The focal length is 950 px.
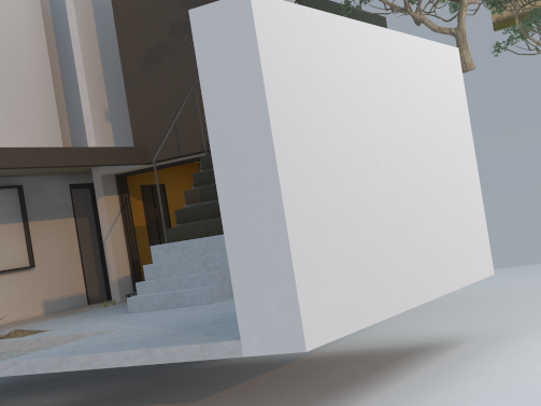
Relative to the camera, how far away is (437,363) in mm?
8713

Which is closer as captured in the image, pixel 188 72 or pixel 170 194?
pixel 188 72

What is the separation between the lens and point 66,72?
16445mm

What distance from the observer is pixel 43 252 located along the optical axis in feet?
49.0

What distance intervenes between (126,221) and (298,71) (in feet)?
30.5

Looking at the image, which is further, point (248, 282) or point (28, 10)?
point (28, 10)

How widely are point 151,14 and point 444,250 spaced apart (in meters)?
7.21

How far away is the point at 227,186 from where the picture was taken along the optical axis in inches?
250

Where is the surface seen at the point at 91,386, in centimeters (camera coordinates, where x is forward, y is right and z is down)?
(1089, -206, 211)

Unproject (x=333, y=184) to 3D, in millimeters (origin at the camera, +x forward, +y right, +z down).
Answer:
(6828, 456, -131)

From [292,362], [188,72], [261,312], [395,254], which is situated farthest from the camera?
[188,72]

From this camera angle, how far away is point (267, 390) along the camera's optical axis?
8.71m

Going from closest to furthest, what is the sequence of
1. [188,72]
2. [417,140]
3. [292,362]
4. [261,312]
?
[261,312]
[417,140]
[292,362]
[188,72]

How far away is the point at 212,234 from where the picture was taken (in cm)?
1145

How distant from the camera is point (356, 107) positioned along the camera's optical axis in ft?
24.2

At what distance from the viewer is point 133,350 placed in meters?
6.81

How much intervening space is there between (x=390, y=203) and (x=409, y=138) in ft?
2.70

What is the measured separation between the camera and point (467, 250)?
30.0 ft

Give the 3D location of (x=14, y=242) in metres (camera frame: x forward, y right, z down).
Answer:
(14.41, -3.89, 0.61)

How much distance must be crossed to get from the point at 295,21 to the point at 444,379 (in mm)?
3241

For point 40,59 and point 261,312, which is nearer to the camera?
point 261,312

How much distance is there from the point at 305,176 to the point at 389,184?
1443 millimetres

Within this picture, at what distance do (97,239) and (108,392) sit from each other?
628 cm
